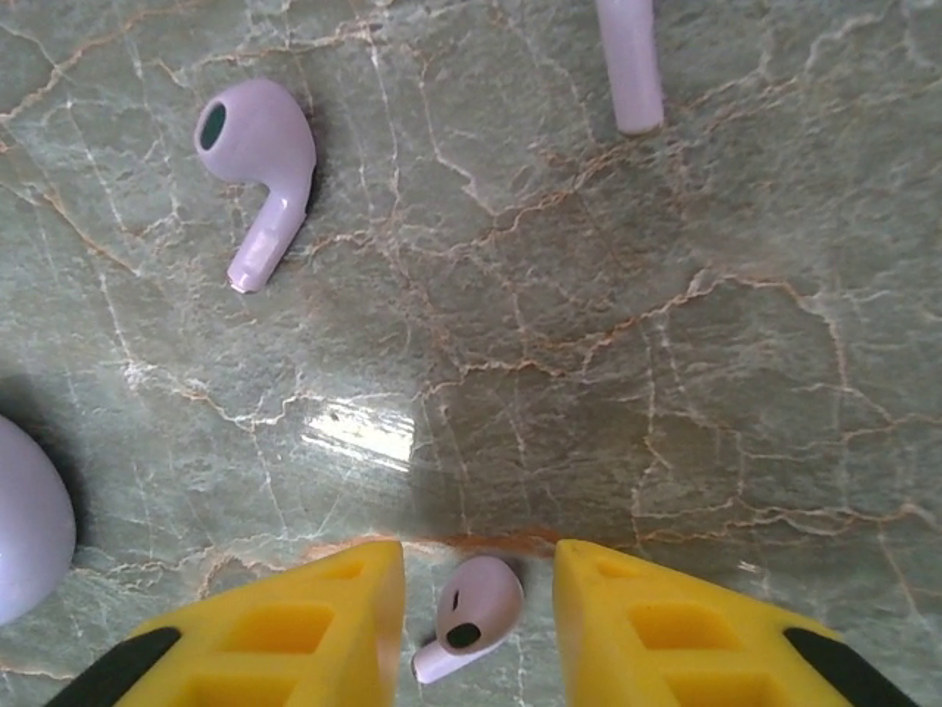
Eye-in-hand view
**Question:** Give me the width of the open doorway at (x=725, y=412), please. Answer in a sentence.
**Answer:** I can't spot any open doorway.

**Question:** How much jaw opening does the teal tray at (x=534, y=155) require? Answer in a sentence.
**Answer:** I don't see the teal tray anywhere in the frame.

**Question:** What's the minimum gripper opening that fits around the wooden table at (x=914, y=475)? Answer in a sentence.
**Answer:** I don't see the wooden table anywhere in the frame.

**Question:** Point to a pale lilac earbud, then give the depth in centimeters.
**Answer:** (x=477, y=604), 8.8 centimeters

